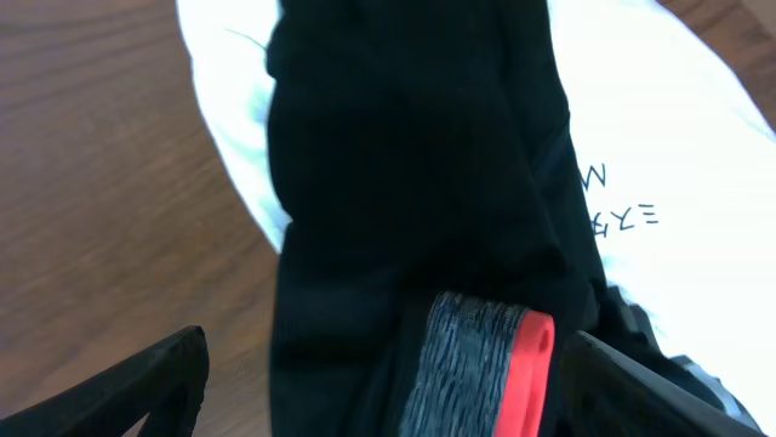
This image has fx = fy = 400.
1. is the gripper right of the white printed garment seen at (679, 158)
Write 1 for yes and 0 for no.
0
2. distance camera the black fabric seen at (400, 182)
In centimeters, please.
20.3 centimeters
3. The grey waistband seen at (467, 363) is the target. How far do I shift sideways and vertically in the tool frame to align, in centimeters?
3.0 centimeters right, then 3.7 centimeters down
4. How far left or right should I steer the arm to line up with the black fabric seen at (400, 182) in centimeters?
0.8 centimeters right
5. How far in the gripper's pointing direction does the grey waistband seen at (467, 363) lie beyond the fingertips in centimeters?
3.7 centimeters
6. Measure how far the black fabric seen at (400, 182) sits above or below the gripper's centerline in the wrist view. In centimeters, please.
0.3 centimeters up
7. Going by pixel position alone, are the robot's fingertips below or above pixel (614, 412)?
above
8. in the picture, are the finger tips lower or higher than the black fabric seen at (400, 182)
lower
